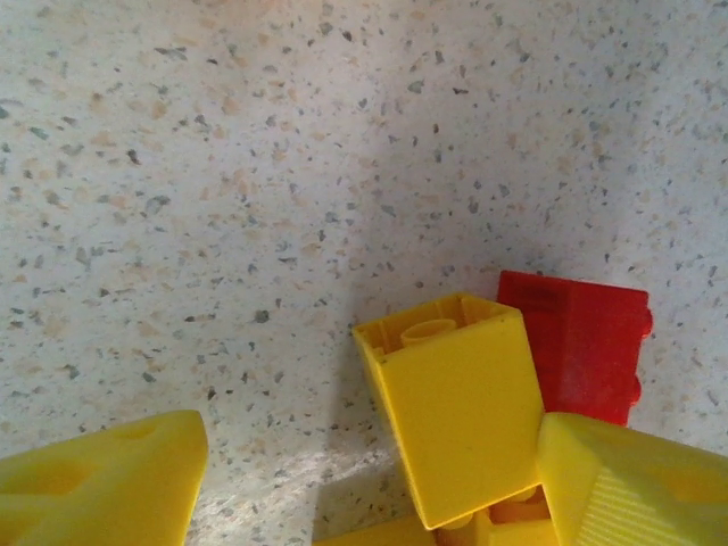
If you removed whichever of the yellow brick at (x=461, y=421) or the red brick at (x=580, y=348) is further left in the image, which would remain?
the red brick

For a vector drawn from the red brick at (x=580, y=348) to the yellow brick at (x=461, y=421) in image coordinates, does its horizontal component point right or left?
left

